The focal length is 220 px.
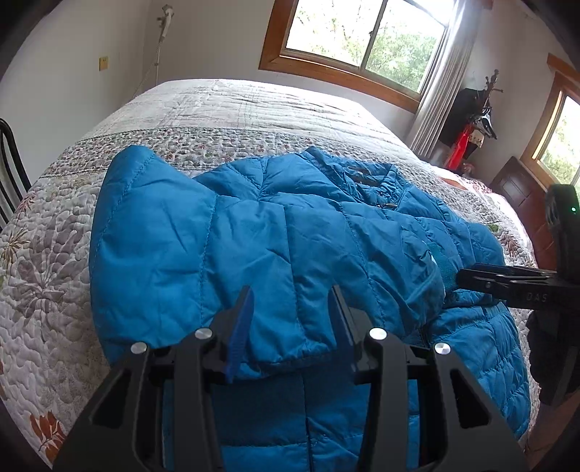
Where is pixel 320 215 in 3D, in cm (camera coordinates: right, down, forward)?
(2.5, -2.0, 19.0)

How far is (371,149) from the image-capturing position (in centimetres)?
49.0

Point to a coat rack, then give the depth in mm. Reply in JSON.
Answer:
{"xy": [468, 134], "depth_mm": 1505}

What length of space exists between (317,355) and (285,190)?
0.635 ft

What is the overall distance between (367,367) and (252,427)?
97 mm

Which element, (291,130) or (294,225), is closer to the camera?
(294,225)

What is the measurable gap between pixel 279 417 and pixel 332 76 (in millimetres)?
1933

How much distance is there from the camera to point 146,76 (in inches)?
40.57

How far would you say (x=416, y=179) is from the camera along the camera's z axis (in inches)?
17.27

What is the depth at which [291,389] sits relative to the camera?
125mm

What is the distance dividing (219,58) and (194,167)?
1517mm

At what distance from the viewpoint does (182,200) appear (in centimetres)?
14.9

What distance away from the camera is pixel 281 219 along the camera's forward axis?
177mm

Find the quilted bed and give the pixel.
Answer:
(54, 254)

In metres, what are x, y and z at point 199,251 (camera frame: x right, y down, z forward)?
(-0.060, 0.008, 0.139)

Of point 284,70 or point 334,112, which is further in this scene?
point 284,70

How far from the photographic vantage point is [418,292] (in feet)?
0.542

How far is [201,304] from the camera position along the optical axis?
4.74 inches

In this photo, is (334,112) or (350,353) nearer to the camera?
(350,353)

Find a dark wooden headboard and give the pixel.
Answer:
[518,189]
